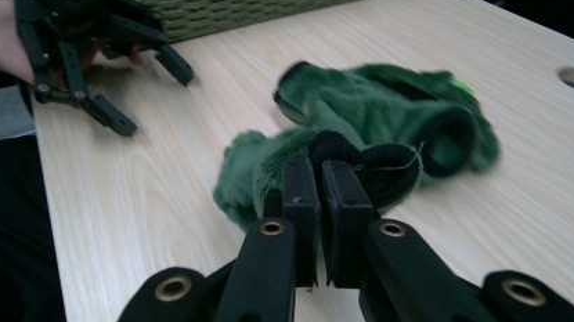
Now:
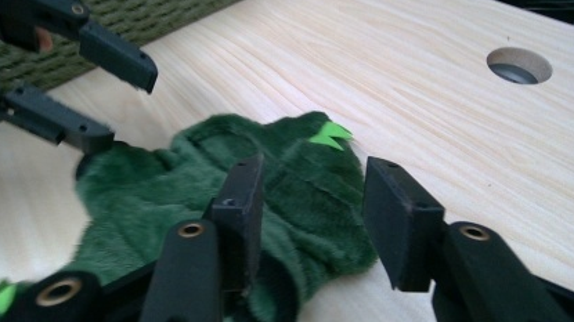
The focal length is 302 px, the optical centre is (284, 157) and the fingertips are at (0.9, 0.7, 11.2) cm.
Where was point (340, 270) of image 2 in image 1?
[475, 165]
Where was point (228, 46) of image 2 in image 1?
[349, 30]
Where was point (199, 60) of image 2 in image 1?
[327, 35]
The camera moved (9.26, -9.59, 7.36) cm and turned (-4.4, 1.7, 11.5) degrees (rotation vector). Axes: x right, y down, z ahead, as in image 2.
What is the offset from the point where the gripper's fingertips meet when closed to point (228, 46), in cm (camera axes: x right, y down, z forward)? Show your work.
Match in image 1: (349, 30)
Lens distortion: small
Without the rotation = (349, 30) rotated by (4.4, -1.7, -11.5) degrees = (312, -7)
Shift in x = 312 - 228 = 84 px
Pixels from centre = 312 - 284 = 28 px
Depth = (focal length * move right - pixels from centre * move ahead) / shift = (302 * 9.26 - 28 * 7.36) / 84 = (2796.52 - 206.08) / 84 = 2590.44 / 84 = 30.8 cm
Right of the camera = (x - centre x) * depth / focal length = (228 - 284) * 30.8 / 302 = -5.7 cm
Down from the camera = (y - centre y) * depth / focal length = (46 - 157) * 30.8 / 302 = -11.3 cm
Offset = (right, down, depth) - fingertips = (-5.7, -11.3, 30.8) - (0.9, 0.7, 11.2) = (-6.6, -12.0, 19.6) cm
If I closed now, would that point be between the fingertips? no
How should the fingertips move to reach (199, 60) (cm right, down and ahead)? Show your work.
Match in image 1: (327, 35)
Lens distortion: small
Without the rotation = (327, 35) rotated by (4.4, -1.7, -11.5) degrees = (291, 2)
Shift in x = 291 - 199 = 92 px
Pixels from centre = 291 - 284 = 7 px
Depth = (focal length * move right - pixels from centre * move ahead) / shift = (302 * 9.26 - 7 * 7.36) / 92 = (2796.52 - 51.52) / 92 = 2745 / 92 = 29.8 cm
Right of the camera = (x - centre x) * depth / focal length = (199 - 284) * 29.8 / 302 = -8.4 cm
Down from the camera = (y - centre y) * depth / focal length = (60 - 157) * 29.8 / 302 = -9.6 cm
Offset = (right, down, depth) - fingertips = (-8.4, -9.6, 29.8) - (0.9, 0.7, 11.2) = (-9.3, -10.3, 18.6) cm
If I closed now, would that point be between the fingertips? no
